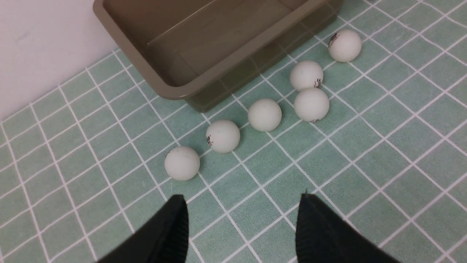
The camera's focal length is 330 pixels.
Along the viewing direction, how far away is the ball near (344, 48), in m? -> 0.409 m.
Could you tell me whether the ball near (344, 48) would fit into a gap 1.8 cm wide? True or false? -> False.
